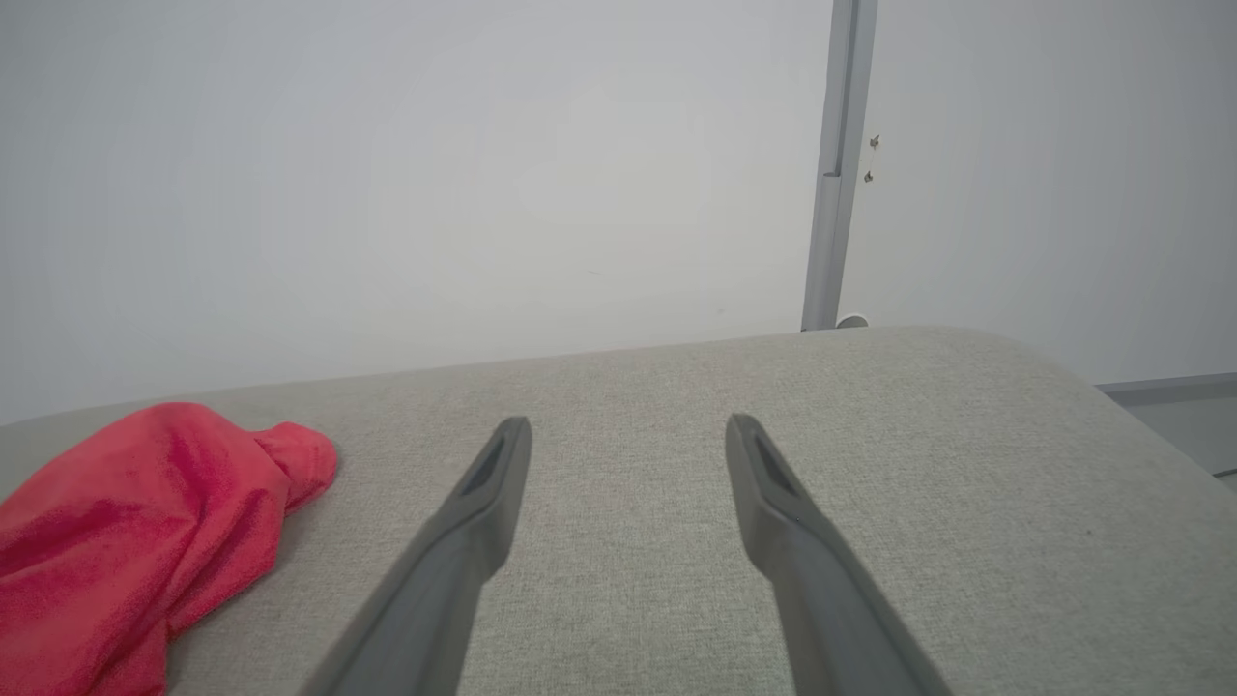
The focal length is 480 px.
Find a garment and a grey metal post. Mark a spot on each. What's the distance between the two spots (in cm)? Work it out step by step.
Garment: at (146, 513), depth ≈ 21.0 cm
Grey metal post: at (837, 165), depth ≈ 56.5 cm
Difference across the image ≈ 56.2 cm
Depth difference = 56.5 − 21.0 = 35.5 cm
Straight-line distance = √(difference across the image² + depth difference²) = √(56.2² + 35.5²) = 66.5 cm
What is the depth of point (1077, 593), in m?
0.198
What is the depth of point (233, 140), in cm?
47.3
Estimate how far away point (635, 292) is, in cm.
59.6
